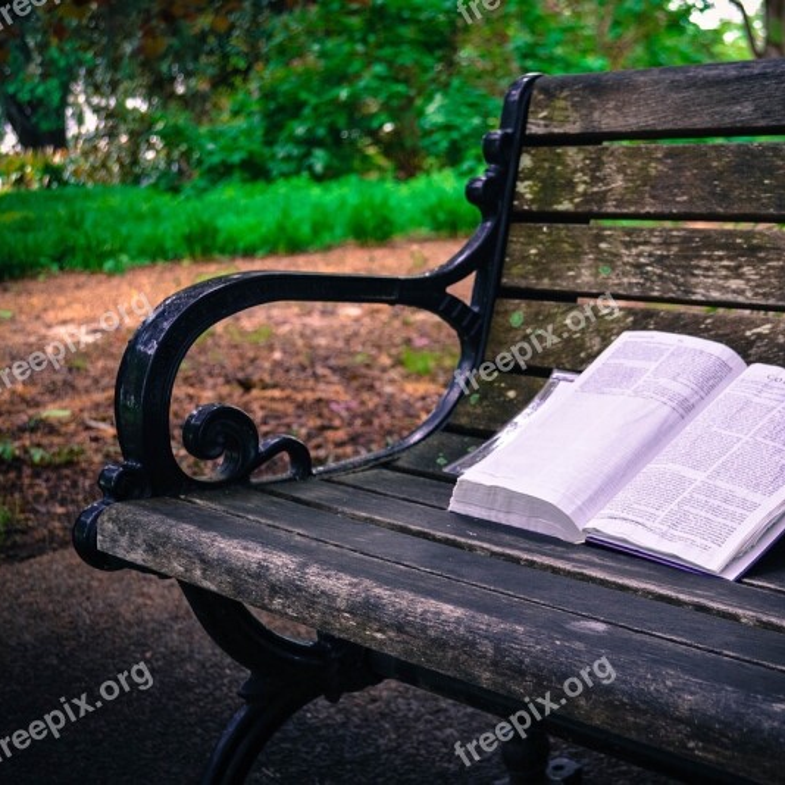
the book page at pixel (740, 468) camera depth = 53 in
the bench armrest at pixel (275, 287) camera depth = 59 in
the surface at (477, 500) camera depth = 55 in
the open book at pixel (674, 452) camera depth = 54 in
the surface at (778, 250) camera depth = 61 in
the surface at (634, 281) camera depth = 65 in
